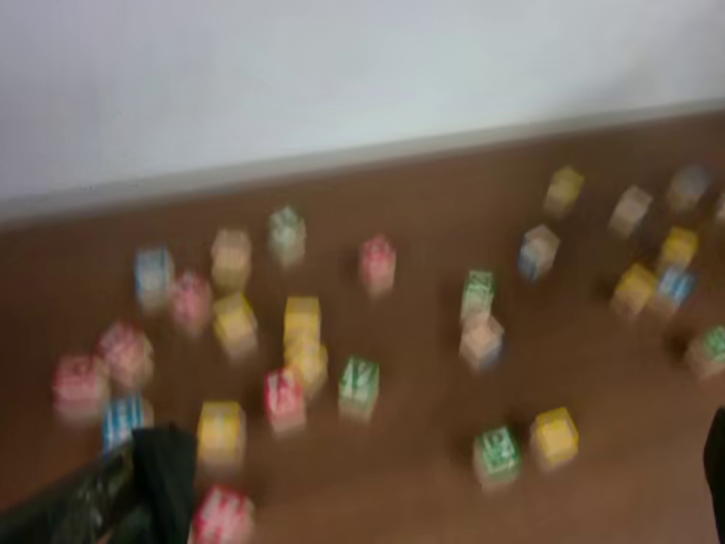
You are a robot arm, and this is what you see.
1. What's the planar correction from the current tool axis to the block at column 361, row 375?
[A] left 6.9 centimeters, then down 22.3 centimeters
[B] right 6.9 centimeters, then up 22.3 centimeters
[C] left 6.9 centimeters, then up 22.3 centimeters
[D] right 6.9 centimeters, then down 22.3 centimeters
[A] left 6.9 centimeters, then down 22.3 centimeters
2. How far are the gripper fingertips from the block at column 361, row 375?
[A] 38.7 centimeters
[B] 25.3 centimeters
[A] 38.7 centimeters
